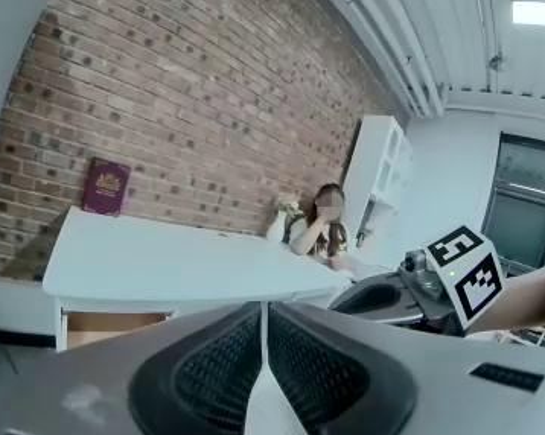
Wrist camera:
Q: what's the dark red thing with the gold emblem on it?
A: looks like a passport or a small book
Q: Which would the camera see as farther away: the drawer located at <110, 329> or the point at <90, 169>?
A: point at <90, 169>
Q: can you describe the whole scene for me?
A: a gripper is pointed at a white desk set against a brick wall, with a dark red booklet standing on one end and a white vase of flowers near the other. a person with long hair is sitting by the far end with a hand up near their face, next to a tall white shelf. another gripper with black and white square markers is reaching in from the right, and a drawer under the desk is open.
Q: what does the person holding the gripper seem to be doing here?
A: maybe putting away or picking up something
